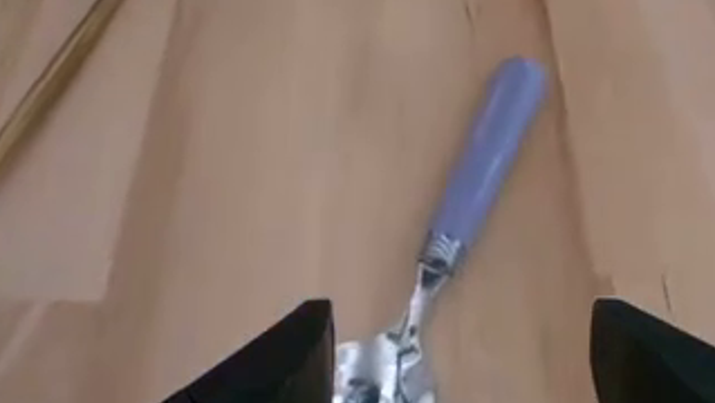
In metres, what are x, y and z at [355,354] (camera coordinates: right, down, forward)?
(0.000, 0.039, 0.184)

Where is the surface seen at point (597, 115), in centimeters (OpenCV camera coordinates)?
(8.3, -3.0, 24.5)

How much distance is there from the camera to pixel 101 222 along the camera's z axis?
0.214m

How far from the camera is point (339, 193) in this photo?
8.80 inches

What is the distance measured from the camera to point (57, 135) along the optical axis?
0.232 m

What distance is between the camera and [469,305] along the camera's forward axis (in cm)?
20.3

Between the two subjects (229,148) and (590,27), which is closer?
(229,148)

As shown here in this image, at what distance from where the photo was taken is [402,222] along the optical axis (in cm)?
21.8

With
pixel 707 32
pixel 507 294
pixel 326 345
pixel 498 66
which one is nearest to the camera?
pixel 326 345

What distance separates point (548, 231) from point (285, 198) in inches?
3.17

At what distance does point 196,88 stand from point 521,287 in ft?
0.410

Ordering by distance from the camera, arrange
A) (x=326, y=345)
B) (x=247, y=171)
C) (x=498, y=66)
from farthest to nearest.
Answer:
(x=498, y=66) → (x=247, y=171) → (x=326, y=345)

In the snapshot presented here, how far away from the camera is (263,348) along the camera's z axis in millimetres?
86

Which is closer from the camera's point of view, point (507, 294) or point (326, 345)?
point (326, 345)

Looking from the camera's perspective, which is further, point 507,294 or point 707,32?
point 707,32

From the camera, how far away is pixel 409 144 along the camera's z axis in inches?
9.26

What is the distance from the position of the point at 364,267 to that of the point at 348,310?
0.56 inches

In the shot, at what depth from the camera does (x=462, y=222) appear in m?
0.212

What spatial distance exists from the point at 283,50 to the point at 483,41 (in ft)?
0.238

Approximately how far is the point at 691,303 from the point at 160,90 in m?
0.180

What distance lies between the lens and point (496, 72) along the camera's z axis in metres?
0.249

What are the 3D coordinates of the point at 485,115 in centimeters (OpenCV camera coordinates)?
(4.3, -2.8, 23.7)

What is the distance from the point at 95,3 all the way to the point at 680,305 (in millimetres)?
222
